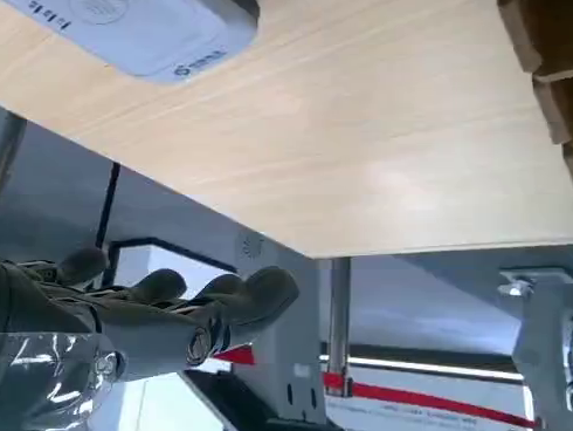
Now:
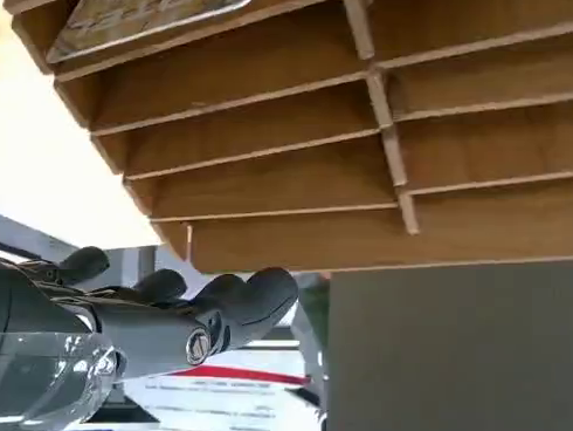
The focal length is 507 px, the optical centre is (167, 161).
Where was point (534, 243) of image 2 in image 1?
out of view
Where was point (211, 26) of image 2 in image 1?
out of view
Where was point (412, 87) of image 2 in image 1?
out of view
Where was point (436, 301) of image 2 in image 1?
out of view
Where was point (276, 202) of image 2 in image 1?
out of view
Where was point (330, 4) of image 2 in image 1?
out of view
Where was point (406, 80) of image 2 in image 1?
out of view
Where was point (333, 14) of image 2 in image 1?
out of view
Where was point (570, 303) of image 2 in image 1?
out of view
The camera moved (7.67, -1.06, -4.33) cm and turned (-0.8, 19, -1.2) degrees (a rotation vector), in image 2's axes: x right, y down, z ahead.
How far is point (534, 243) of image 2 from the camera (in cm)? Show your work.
Match in image 1: out of view, so can't triangulate
Estimated depth ≈ 16.9 cm
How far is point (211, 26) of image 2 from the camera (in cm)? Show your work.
Match in image 1: out of view, so can't triangulate
Estimated depth ≈ 14.8 cm
